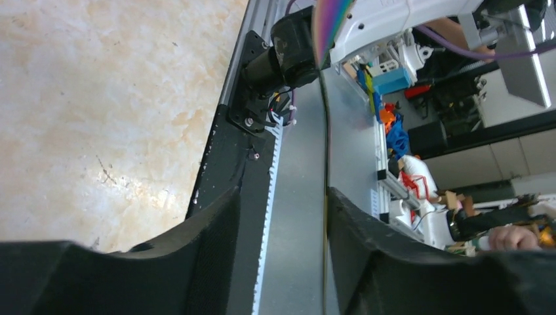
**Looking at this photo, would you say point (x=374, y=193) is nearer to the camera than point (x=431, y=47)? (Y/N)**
Y

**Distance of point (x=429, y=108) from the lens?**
398 cm

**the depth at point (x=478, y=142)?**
329 cm

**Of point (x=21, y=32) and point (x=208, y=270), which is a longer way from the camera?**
Point (x=21, y=32)

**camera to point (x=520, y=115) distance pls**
335 cm

